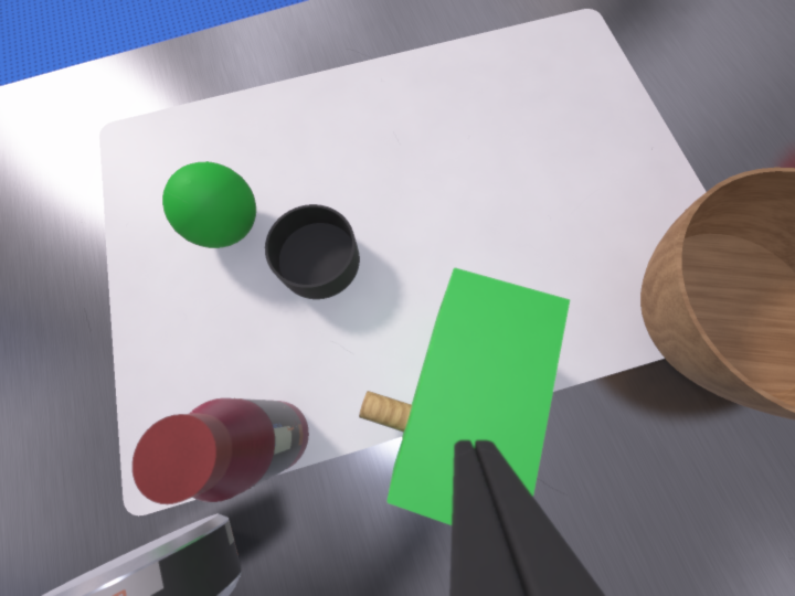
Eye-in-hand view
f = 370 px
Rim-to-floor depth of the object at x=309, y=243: 2.3 centimetres
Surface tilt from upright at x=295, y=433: 0 degrees
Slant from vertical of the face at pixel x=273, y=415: 0 degrees
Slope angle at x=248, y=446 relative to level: 68 degrees
